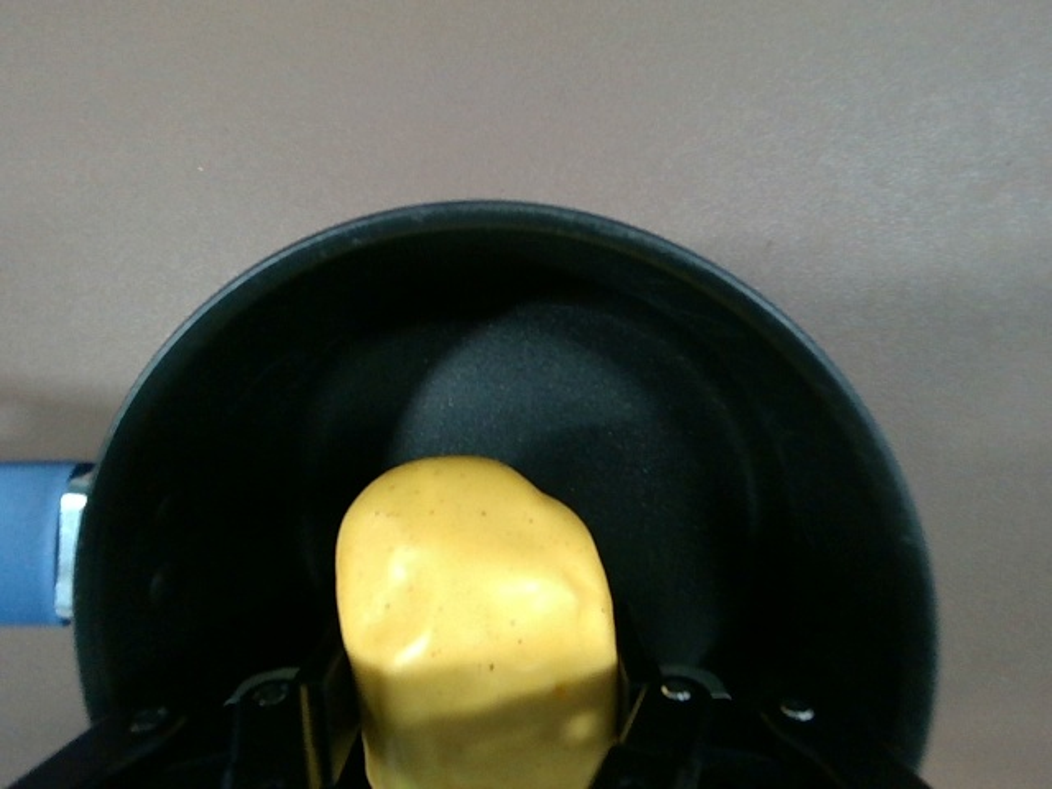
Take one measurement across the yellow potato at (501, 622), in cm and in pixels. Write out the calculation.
Actual span ≈ 5.6 cm
Edge pixels: (339, 622), (613, 622)
Span in pixels = 613 − 339 = 274 px
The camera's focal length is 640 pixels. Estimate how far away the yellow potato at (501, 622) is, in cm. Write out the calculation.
Depth = focal length × actual span ÷ span in pixels = 640 × 5.6 ÷ 274 = 13.1 cm
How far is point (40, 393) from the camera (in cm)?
21.9
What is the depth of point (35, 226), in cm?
21.3
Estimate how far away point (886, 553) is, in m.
0.115
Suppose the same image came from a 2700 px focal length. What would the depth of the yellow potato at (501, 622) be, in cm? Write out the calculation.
Depth = focal length × actual span ÷ span in pixels = 2700 × 5.6 ÷ 274 = 55.2 cm
